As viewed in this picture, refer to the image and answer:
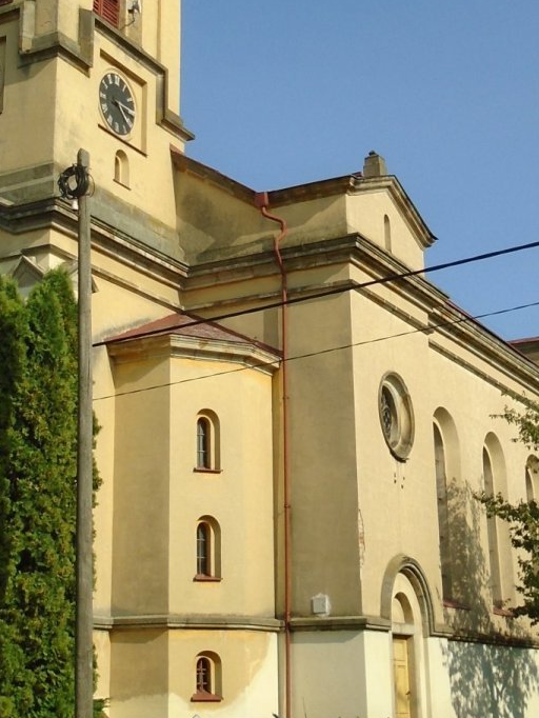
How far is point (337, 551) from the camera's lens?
24.3 m

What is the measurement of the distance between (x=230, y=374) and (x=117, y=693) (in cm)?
617

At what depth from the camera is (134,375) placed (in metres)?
24.2

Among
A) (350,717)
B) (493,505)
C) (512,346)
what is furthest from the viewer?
(512,346)

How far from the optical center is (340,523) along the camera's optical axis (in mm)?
24318

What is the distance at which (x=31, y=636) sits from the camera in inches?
583

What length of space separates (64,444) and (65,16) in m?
12.9

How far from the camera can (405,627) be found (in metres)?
25.8

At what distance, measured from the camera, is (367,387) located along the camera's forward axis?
25.5 metres

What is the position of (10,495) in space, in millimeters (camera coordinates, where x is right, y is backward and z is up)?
(-3127, -15367, -1629)

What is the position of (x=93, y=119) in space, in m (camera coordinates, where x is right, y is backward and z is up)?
(-3.63, -25.80, 4.93)

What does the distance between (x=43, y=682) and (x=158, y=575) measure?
27.2 feet

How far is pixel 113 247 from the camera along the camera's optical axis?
81.2 ft

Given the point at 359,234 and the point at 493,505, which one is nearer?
the point at 359,234

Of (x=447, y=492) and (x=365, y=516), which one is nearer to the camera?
(x=365, y=516)

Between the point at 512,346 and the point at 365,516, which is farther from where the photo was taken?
the point at 512,346

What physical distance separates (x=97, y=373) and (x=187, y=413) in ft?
6.08

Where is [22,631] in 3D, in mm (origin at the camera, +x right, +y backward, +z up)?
(-2838, -14778, -3103)

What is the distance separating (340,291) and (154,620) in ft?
22.2

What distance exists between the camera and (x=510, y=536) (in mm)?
34371

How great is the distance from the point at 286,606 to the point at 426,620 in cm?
371

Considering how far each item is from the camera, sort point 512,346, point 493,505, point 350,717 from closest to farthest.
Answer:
point 350,717, point 493,505, point 512,346

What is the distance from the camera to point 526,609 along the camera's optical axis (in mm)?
29110
